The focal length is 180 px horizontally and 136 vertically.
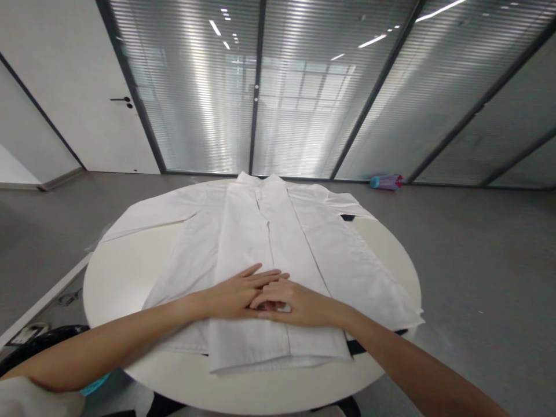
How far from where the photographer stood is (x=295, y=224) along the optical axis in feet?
1.80

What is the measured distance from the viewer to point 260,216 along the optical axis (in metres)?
0.55

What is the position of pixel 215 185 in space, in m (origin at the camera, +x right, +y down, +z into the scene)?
(-0.246, -0.120, 0.691)

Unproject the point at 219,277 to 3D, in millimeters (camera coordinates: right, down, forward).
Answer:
(-123, 190, 368)

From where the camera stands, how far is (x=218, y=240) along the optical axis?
1.503 ft

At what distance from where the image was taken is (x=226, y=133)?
15.989ft

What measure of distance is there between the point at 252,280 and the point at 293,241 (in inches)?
7.06

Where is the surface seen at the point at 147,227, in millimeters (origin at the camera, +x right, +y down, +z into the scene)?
(-365, 71, 473)

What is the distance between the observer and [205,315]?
292 mm

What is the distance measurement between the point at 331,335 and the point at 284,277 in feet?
0.43

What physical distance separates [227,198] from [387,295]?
53.9 centimetres

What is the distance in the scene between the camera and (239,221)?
52.2 cm

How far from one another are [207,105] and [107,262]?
4.01 m

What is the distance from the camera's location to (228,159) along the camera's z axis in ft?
17.07

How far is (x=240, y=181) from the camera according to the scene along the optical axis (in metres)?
0.71

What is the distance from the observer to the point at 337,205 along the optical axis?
673mm
